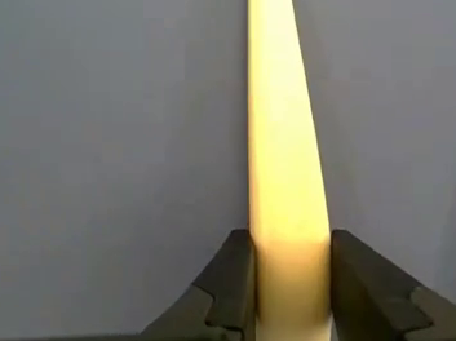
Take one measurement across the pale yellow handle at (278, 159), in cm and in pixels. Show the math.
Actual size ≈ 1.7 cm
Edge pixels: (250, 161), (318, 158)
Size in pixels = √((318 - 250)² + (161 - 158)²) = 68 px
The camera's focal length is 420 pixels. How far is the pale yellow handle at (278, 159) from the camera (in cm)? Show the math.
Depth = focal length × actual size / size in pixels = 420 × 1.7 / 68 = 10.5 cm
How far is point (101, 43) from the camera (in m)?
0.11
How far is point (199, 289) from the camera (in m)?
0.07
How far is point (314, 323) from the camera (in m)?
0.10
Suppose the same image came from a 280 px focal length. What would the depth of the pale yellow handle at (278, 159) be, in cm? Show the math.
Depth = focal length × actual size / size in pixels = 280 × 1.7 / 68 = 7.0 cm
